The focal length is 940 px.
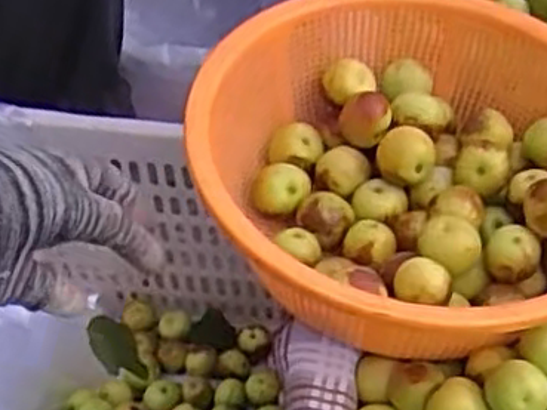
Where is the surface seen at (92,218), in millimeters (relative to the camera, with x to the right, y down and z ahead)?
(-86, 7, 468)

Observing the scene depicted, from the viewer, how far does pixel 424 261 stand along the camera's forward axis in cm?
50.9

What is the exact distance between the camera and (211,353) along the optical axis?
959 mm

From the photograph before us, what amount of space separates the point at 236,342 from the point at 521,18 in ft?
1.62

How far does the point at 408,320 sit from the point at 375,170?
0.574 feet

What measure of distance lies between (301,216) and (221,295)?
0.43 metres

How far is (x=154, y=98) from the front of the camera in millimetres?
1015

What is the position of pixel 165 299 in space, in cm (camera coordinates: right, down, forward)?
(-11.3, 10.1, 101.0)

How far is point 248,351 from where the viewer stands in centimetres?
96.7

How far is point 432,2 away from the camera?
2.005 feet

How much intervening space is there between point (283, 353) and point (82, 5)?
17.53 inches

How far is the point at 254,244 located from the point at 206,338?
0.56 meters

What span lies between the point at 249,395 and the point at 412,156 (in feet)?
1.44

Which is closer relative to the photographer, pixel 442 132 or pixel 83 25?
pixel 442 132

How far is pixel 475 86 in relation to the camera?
2.157 feet

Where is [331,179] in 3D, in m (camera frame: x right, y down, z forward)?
(0.036, -0.016, 0.590)

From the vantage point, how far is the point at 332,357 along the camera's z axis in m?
0.52

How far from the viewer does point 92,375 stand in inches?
36.38

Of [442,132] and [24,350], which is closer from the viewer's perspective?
[442,132]

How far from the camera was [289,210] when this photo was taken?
583mm
